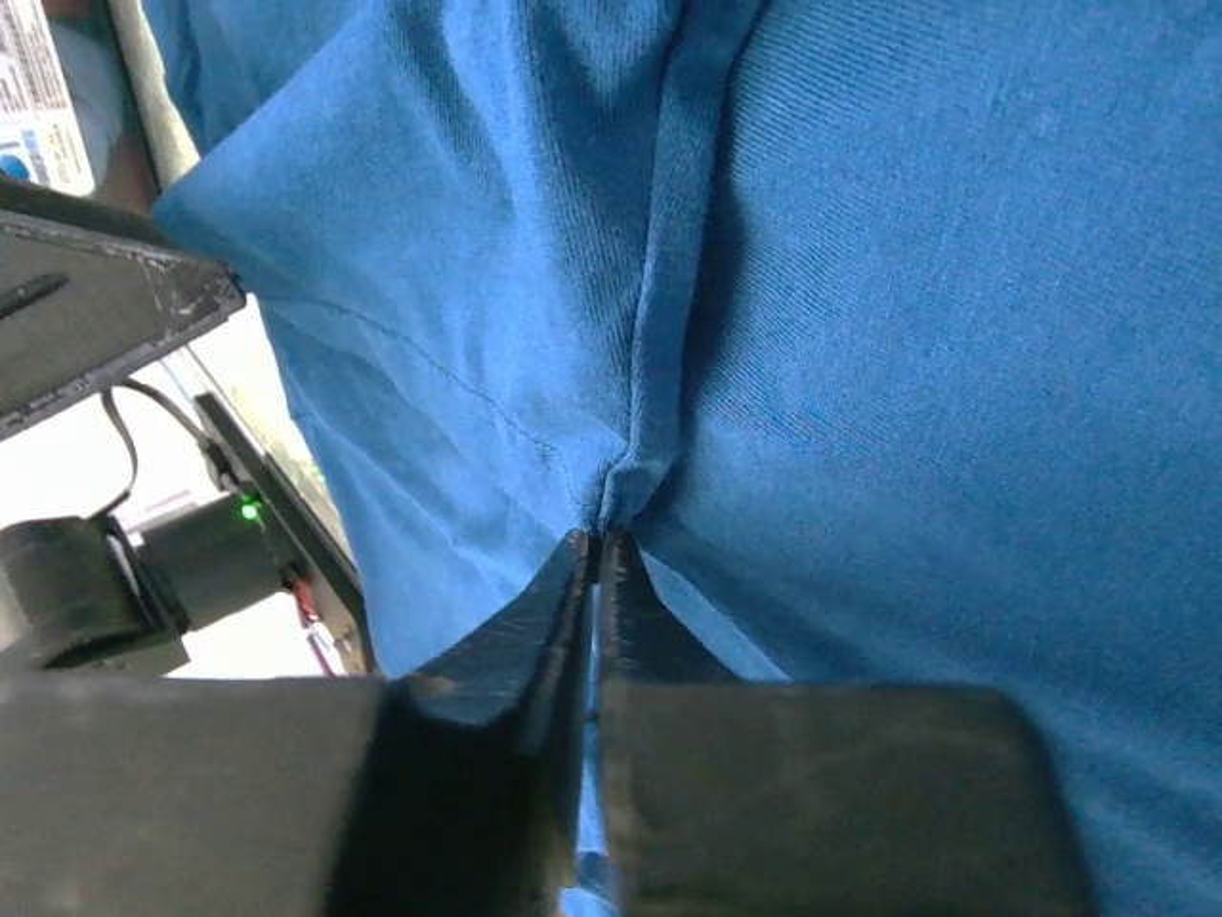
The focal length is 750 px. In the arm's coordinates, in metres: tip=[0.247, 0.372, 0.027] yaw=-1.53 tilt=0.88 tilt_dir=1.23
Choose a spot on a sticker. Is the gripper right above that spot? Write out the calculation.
Sticker: at (41, 132)
Where the gripper would land: (633, 528)
Error right in the picture ≈ -0.294 m
Error up in the picture ≈ 0.043 m
Picture right, in the arm's axes = (cos(yaw), sin(yaw)) = (cos(-1.53), sin(-1.53)) = (0.041, -0.999)
Picture up, in the arm's axes = (-sin(yaw), cos(yaw)) = (0.999, 0.041)
Move = error right × picture right + error up × picture up = -0.294 × (0.041, -0.999) + 0.043 × (0.999, 0.041) = (0.031, 0.295) m
Target = tip + move = (0.247, 0.372) + (0.031, 0.295) = (0.278, 0.667) m
Distance to move = √(0.031² + 0.295²) = 0.297 m
Lined up (within 0.02 m)? 0.297 ≥ 0.02, so no
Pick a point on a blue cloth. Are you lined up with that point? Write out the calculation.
Blue cloth: at (829, 297)
Where the gripper would land: (633, 528)
Error right in the picture ≈ 0.037 m
Error up in the picture ≈ 0.061 m
Picture right, in the arm's axes = (cos(yaw), sin(yaw)) = (cos(-1.53), sin(-1.53)) = (0.041, -0.999)
Picture up, in the arm's axes = (-sin(yaw), cos(yaw)) = (0.999, 0.041)
Move = error right × picture right + error up × picture up = 0.037 × (0.041, -0.999) + 0.061 × (0.999, 0.041) = (0.062, -0.034) m
Target = tip + move = (0.247, 0.372) + (0.062, -0.034) = (0.309, 0.338) m
Distance to move = √(0.062² + (-0.034)²) = 0.071 m
Lined up (within 0.02 m)? 0.071 ≥ 0.02, so no
